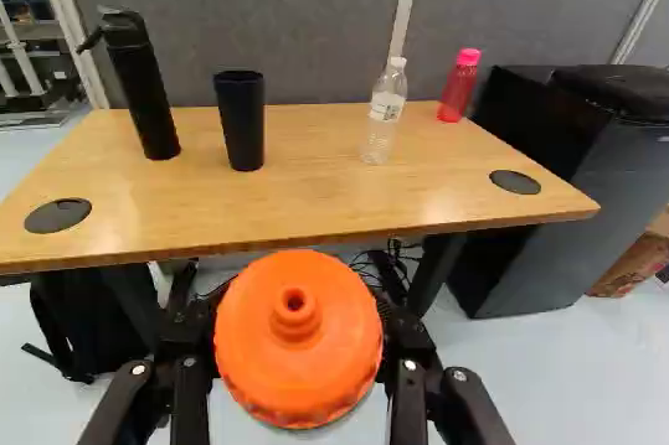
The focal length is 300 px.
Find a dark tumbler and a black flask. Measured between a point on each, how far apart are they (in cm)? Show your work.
Dark tumbler: at (240, 122), depth ~ 52.6 cm
Black flask: at (139, 84), depth ~ 52.3 cm
Offset in the image plane ~ 19.1 cm
Depth offset = 52.6 - 52.3 = 0.3 cm
Total distance = sqrt(offset in the image plane**2 + depth offset**2) = sqrt(19.1**2 + 0.3**2) = 19.1 cm
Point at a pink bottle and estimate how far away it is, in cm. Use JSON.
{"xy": [459, 84], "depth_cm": 76.3}
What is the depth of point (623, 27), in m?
0.939
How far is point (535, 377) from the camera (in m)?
0.977
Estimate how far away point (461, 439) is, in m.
0.106
